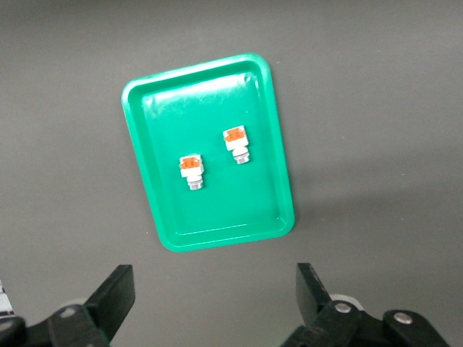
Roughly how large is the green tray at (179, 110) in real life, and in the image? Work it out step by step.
True size ≈ 33.4 cm
Edges: (191, 66), (227, 245)
Apparent size = √((227 − 191)² + (245 − 66)²) = 183 px
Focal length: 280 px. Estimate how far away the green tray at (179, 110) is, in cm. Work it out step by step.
Depth = focal length × true size ÷ apparent size = 280 × 33.4 ÷ 183 = 51.1 cm
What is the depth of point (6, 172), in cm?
57.4
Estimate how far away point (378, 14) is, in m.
0.458
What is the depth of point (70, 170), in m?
0.562
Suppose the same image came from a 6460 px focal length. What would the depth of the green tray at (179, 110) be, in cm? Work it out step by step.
Depth = focal length × true size ÷ apparent size = 6460 × 33.4 ÷ 183 = 1179.0 cm
